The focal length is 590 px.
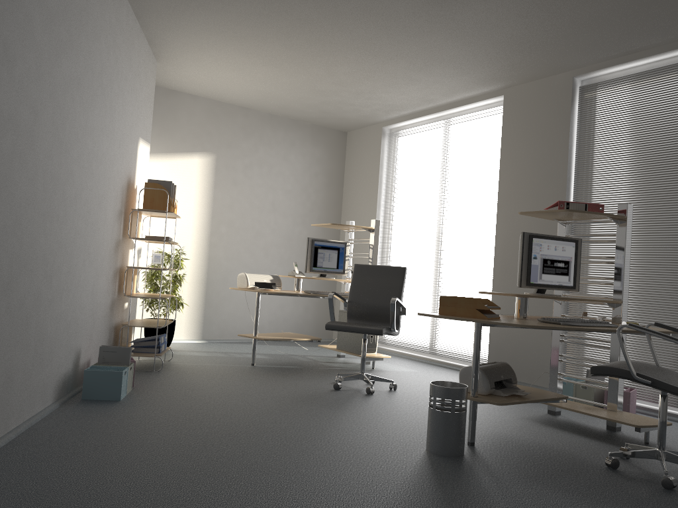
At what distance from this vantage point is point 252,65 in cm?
594

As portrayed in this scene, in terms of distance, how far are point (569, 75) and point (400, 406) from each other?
3479 mm

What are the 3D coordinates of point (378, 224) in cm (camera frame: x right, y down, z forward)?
(43, -32, 636)

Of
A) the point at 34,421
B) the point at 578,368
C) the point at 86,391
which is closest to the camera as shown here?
the point at 34,421

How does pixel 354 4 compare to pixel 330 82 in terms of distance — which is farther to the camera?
pixel 330 82

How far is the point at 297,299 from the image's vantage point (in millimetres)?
7973

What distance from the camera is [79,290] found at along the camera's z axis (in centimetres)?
396

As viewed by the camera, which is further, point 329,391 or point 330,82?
point 330,82

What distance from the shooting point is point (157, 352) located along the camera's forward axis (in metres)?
5.16

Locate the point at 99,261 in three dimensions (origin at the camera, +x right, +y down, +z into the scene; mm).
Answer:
(-1797, 57, 4409)

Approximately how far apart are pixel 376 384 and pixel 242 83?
3.64 m

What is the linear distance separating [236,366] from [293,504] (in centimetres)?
334

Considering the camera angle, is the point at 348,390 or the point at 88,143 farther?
the point at 348,390

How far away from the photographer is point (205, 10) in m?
4.75

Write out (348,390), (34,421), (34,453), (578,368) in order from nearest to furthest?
(34,453) < (34,421) < (348,390) < (578,368)

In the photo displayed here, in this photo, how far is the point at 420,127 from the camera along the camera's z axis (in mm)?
7273

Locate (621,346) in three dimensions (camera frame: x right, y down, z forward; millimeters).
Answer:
(1457, 477, 3029)

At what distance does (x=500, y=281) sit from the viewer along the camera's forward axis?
19.6ft

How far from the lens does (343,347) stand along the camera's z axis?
6.22 metres

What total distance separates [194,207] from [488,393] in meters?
4.73

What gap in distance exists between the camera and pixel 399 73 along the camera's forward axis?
19.3ft

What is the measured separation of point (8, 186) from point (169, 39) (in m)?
3.16

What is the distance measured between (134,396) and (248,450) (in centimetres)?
140
